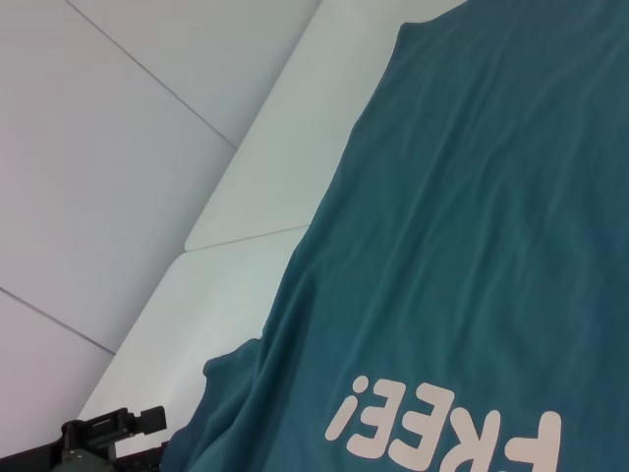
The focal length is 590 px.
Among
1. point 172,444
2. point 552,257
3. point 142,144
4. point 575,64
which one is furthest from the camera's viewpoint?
point 142,144

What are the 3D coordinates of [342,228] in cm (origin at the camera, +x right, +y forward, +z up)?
(2.2, 58.2, 1.0)

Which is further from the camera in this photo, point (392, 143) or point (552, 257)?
point (392, 143)

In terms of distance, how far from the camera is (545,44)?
51.8cm

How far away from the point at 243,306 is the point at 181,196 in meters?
0.368

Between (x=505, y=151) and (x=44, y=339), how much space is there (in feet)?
2.183

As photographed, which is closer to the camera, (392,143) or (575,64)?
(575,64)

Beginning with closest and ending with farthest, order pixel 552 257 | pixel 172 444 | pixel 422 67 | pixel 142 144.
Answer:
pixel 552 257, pixel 172 444, pixel 422 67, pixel 142 144

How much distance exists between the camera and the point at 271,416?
1.589 feet

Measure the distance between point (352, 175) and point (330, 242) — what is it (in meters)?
0.088

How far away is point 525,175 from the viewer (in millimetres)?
439

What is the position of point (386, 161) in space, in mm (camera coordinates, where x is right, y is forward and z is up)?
(67, 597, 77)

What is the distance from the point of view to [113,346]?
88.5cm

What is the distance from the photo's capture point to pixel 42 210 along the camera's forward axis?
825 mm

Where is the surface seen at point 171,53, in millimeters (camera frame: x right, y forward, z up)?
(-235, 951, 294)

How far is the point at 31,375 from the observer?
0.815 m

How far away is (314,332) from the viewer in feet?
1.678

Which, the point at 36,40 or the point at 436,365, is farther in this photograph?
the point at 36,40

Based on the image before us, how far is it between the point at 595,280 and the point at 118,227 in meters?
0.715

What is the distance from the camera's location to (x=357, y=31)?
0.906 metres

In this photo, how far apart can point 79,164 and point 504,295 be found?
0.676 meters

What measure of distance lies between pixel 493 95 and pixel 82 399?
2.265 feet

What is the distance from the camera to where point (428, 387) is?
0.387m
